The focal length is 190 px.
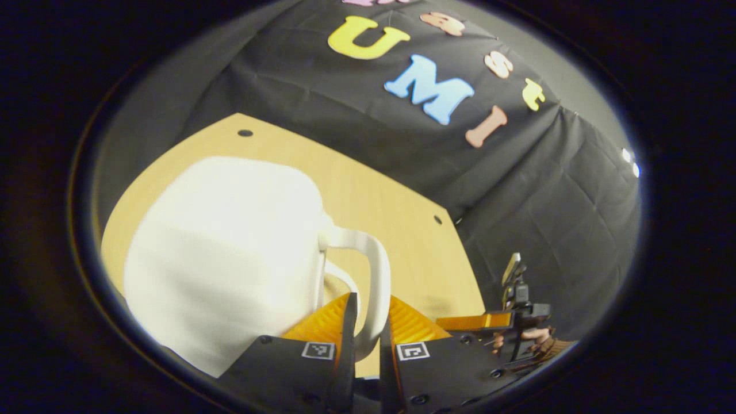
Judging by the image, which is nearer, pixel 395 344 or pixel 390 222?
pixel 395 344

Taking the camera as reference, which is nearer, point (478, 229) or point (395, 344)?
point (395, 344)

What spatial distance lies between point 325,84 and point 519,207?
4.370 ft

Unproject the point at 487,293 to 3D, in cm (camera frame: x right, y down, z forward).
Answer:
(67.8, 54.7, 76.7)

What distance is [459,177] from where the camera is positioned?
1.06m

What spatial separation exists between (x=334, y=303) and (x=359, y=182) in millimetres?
579

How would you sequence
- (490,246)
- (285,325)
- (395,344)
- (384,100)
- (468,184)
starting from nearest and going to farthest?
(395,344)
(285,325)
(384,100)
(490,246)
(468,184)

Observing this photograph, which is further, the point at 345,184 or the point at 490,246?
the point at 490,246

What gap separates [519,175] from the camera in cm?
87.1

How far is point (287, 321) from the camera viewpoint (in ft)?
0.32

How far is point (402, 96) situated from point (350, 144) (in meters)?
0.40

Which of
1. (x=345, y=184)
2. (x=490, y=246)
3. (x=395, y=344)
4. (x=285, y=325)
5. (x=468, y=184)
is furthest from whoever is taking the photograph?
(x=468, y=184)

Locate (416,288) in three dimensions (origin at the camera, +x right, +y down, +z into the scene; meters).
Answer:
(0.132, 0.251, 0.447)

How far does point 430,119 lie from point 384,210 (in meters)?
0.65

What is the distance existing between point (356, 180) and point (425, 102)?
0.62m

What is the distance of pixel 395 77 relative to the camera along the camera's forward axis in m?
0.67

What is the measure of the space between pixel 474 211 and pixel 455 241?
17.44 inches

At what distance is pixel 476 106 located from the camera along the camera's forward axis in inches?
29.50

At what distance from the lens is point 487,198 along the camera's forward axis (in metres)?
1.04

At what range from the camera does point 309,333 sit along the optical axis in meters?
0.08

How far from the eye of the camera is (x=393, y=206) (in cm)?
69.1

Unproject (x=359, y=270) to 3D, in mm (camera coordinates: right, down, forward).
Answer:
(-19, 158, 389)

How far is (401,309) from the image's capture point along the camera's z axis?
4.34 inches
